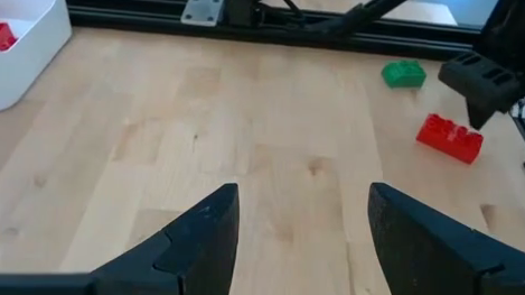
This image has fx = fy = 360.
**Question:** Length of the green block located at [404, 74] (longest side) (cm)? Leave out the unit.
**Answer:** 5.5

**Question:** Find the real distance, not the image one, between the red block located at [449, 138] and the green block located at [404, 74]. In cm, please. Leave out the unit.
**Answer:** 11.2

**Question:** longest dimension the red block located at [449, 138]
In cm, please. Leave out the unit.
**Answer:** 6.4

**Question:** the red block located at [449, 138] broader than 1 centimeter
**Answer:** yes

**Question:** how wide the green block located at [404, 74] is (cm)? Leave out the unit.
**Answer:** 3.8

